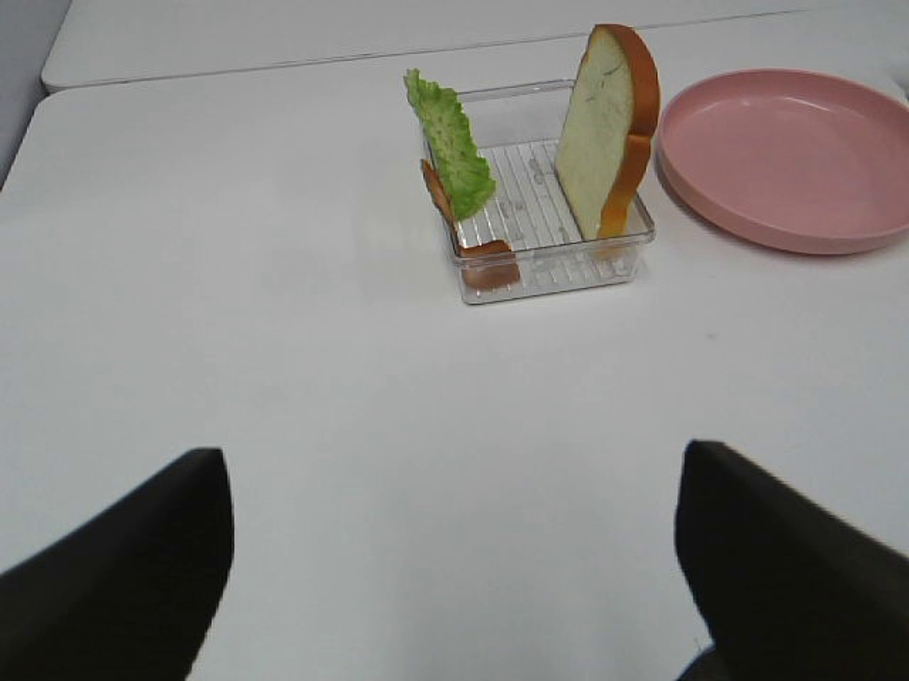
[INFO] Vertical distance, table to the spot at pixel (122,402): 0 inches
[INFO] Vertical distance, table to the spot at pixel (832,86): 1 inch
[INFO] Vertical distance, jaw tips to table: 10 inches
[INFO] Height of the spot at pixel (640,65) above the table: 5 inches
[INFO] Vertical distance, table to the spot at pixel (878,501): 0 inches
